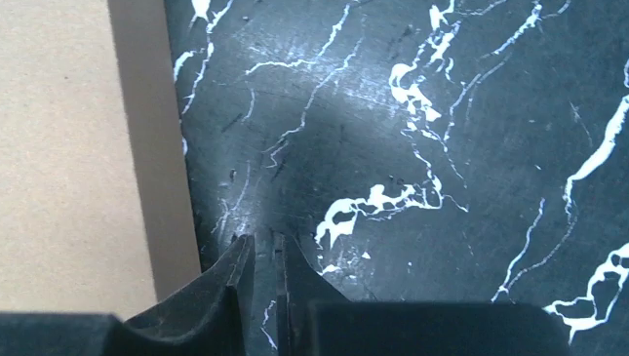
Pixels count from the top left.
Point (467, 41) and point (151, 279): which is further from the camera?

Point (467, 41).

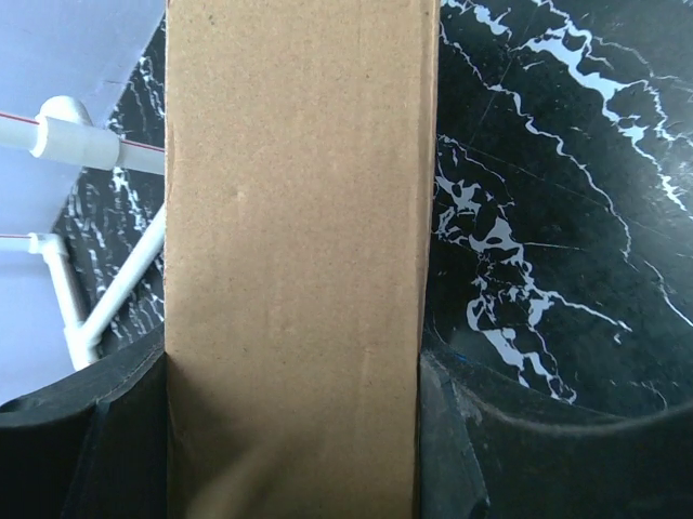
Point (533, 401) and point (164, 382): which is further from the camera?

Point (164, 382).

